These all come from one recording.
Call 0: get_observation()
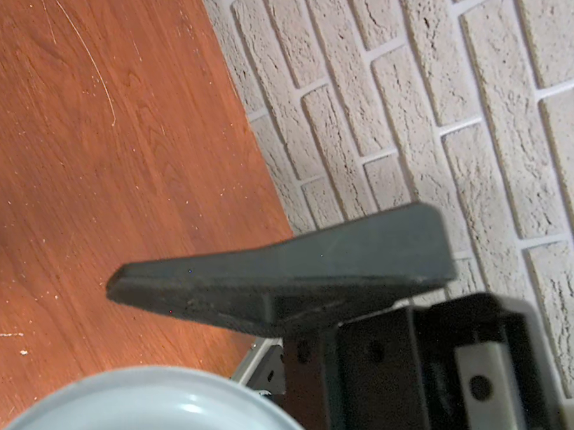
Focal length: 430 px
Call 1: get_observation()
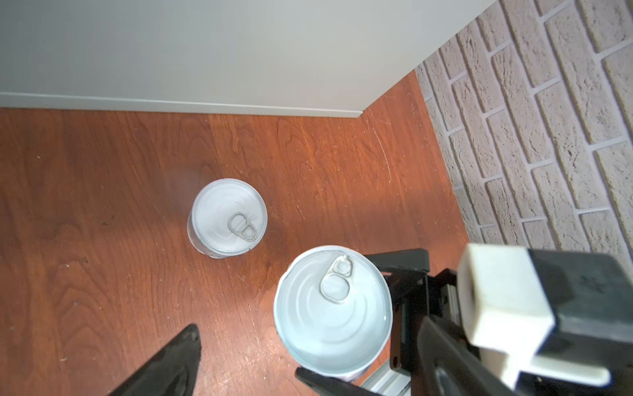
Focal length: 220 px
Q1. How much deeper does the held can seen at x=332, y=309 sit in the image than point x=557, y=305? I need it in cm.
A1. 6.9

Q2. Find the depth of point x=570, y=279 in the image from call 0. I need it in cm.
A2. 63.1

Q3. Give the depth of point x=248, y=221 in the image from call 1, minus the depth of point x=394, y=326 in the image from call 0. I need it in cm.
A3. 10.4

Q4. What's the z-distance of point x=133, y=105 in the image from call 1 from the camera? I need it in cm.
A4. 24.8

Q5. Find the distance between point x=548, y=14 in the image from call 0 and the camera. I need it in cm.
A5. 54.2

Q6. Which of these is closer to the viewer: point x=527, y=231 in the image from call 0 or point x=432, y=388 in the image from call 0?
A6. point x=432, y=388 in the image from call 0

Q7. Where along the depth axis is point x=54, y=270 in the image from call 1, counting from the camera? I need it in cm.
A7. 20.0

